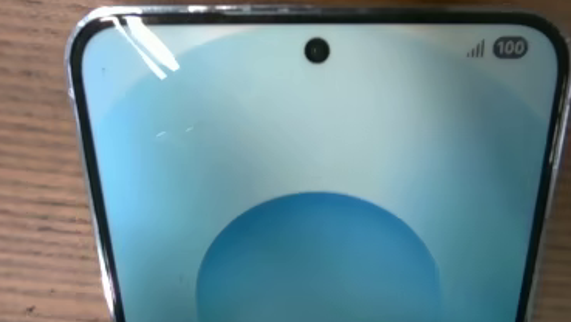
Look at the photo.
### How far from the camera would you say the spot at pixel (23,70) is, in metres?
Approx. 0.089 m

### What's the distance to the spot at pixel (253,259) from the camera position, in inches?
Approx. 3.1 in

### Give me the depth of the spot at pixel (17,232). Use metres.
Approx. 0.100 m

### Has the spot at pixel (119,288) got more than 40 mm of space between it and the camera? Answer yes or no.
Yes

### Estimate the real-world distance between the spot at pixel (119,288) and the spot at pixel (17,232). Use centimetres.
Approx. 3.1 cm

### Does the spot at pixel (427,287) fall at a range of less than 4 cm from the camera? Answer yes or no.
No

